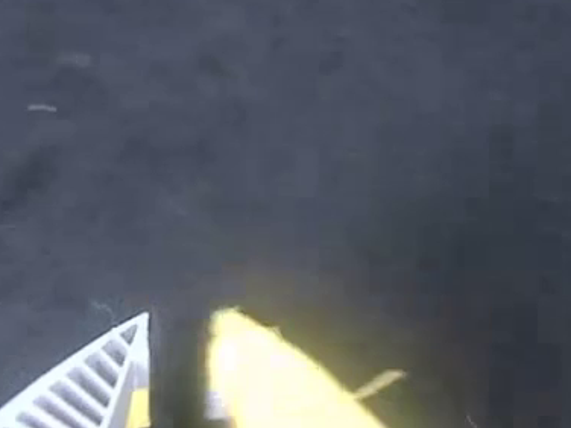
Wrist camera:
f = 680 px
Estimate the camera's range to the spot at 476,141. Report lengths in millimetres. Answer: Roughly 166 millimetres.
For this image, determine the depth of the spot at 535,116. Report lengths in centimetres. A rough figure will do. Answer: 17 centimetres or so.
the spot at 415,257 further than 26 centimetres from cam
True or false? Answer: False.
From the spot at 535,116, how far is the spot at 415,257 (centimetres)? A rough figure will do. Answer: It's about 4 centimetres.
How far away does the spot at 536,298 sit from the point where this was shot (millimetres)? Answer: 171 millimetres.
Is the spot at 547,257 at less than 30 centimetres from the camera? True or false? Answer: True.
